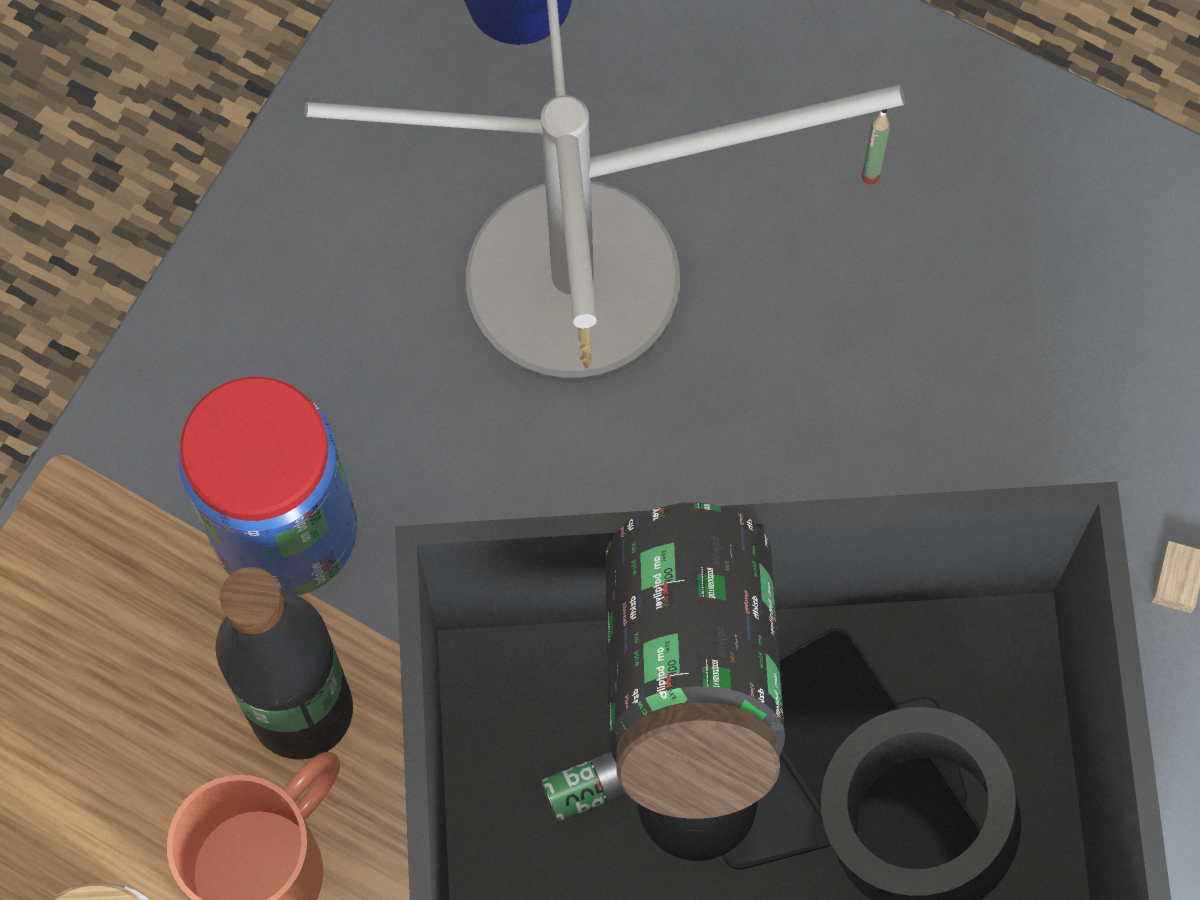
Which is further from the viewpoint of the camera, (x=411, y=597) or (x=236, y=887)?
(x=236, y=887)

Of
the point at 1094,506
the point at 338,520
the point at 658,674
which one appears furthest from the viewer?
the point at 338,520

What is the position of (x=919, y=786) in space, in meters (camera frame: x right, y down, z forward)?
(0.179, 0.189, 1.573)

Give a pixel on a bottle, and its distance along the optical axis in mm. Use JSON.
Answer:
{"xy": [281, 666], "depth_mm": 1450}

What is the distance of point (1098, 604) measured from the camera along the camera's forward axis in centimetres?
148.8

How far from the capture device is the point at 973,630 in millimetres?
1620

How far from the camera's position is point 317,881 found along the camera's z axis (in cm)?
155.9

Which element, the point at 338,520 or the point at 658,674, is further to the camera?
the point at 338,520

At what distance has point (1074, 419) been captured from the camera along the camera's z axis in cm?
166.5

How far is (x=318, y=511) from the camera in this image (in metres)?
1.525

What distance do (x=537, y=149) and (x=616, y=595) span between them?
0.396 meters

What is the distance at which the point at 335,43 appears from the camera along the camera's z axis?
175.2cm

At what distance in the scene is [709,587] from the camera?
4.613 feet

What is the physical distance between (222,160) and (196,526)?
2.926 ft

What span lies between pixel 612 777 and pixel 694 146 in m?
0.354

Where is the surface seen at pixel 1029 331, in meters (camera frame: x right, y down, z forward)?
(0.258, -0.071, 1.684)

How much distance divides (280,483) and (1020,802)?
1.497ft

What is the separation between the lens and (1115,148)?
1.723 m
